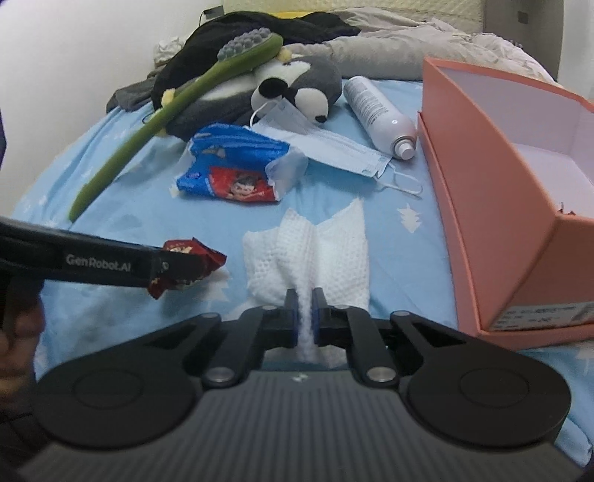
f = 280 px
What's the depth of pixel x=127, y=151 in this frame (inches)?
Approximately 13.1 in.
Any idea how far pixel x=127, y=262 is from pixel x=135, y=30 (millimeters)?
2025 mm or so.
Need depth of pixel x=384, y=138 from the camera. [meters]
Roughly 0.310 m from the viewpoint.
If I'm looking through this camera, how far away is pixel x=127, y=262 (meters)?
0.117 m from the camera.
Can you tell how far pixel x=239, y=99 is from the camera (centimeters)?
It's about 37.8 cm away.
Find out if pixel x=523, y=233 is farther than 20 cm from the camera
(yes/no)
No
